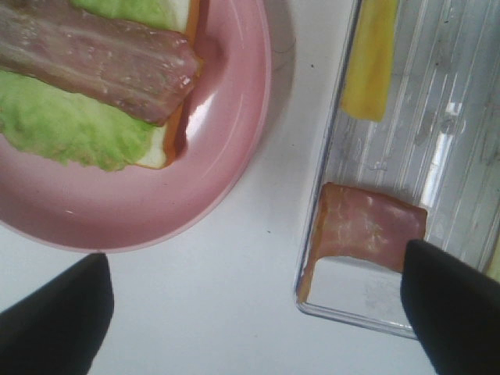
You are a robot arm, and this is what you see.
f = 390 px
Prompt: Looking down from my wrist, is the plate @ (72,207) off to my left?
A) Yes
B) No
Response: A) Yes

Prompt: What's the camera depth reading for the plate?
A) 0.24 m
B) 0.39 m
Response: A) 0.24 m

